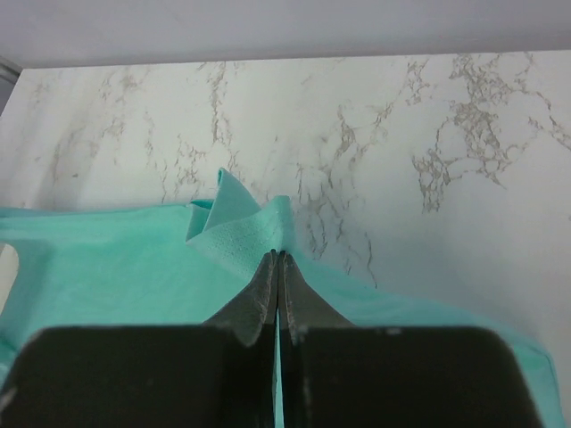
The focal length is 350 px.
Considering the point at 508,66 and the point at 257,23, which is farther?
the point at 257,23

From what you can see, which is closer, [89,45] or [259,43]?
[259,43]

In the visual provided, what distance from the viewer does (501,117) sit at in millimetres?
258

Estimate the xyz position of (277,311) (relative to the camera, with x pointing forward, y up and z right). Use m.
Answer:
(0.089, -0.025, -0.002)

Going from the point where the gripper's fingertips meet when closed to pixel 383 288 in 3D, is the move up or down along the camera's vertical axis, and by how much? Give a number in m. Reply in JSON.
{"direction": "down", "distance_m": 0.034}

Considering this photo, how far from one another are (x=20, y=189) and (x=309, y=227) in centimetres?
47.5

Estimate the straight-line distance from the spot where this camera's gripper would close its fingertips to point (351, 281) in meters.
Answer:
0.136

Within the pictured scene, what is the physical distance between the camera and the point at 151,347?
0.107ft

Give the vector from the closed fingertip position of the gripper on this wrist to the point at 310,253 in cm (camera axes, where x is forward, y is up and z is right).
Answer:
(14.2, -1.1, 2.4)

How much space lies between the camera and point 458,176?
0.849 ft

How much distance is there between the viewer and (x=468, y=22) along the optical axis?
26.7 cm

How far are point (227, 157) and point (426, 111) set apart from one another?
192mm

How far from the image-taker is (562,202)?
226 millimetres

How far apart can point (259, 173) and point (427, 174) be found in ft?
0.498

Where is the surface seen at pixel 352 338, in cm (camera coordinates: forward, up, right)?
(3.3, -1.2, 0.7)

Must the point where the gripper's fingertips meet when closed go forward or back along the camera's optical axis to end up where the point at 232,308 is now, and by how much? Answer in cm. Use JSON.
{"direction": "back", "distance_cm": 6.0}

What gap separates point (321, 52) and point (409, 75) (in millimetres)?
97

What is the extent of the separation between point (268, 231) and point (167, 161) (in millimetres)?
278

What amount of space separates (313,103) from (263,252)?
8.57 inches

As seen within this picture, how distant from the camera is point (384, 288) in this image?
0.259 metres

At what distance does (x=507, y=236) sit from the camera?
0.769 feet

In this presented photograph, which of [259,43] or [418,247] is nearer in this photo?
[418,247]

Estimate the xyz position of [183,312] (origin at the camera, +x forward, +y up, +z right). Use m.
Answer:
(0.331, -0.093, -0.095)

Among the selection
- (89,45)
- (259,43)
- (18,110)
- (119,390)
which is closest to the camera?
(119,390)

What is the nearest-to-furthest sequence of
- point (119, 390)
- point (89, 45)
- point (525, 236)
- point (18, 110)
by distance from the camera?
point (119, 390) → point (525, 236) → point (89, 45) → point (18, 110)

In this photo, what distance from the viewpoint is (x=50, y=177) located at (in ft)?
1.619

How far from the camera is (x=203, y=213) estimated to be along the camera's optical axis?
1.135ft
